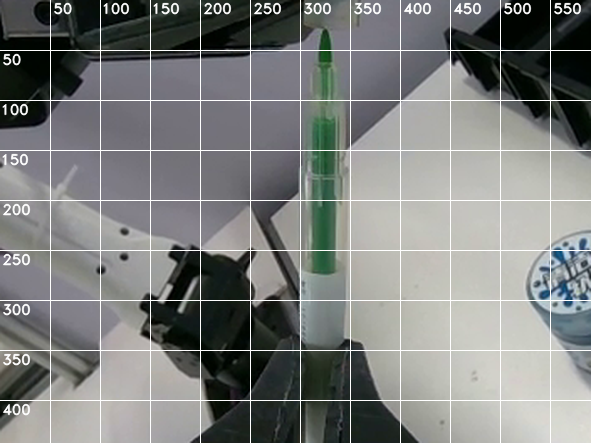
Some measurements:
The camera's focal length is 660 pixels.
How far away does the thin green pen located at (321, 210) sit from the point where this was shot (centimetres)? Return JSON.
{"answer_cm": 12.7}
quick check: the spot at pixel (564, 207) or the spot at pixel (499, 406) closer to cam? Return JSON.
{"answer": "spot at pixel (499, 406)"}
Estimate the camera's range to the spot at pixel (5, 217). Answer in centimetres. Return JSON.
{"answer_cm": 48.7}
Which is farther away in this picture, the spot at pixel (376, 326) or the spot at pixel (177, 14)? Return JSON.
{"answer": "spot at pixel (376, 326)"}
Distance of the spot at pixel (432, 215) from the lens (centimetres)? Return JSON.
{"answer_cm": 60.9}
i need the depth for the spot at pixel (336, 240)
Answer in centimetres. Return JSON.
{"answer_cm": 12.9}
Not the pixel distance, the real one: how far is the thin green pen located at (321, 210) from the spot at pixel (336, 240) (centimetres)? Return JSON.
{"answer_cm": 0.7}
